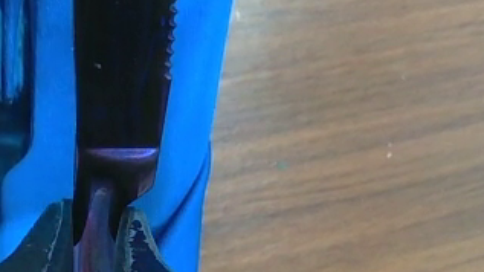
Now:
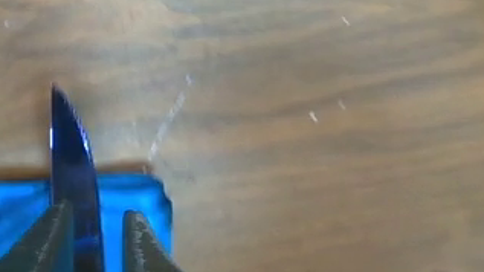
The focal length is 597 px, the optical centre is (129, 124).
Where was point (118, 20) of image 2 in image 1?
out of view
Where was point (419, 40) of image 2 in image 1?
out of view
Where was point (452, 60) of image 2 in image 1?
out of view
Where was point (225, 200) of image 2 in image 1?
out of view
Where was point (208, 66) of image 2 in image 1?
out of view
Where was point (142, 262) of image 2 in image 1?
on the gripper
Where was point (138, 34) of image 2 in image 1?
out of view
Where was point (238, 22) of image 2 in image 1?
out of view
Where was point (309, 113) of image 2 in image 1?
out of view
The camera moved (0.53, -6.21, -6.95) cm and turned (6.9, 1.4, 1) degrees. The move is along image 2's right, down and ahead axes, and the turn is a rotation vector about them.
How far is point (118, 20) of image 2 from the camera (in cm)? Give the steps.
In image 1: out of view, so can't triangulate
Depth ≈ 20.5 cm
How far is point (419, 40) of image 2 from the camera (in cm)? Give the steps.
In image 1: out of view, so can't triangulate
Depth ≈ 22.7 cm
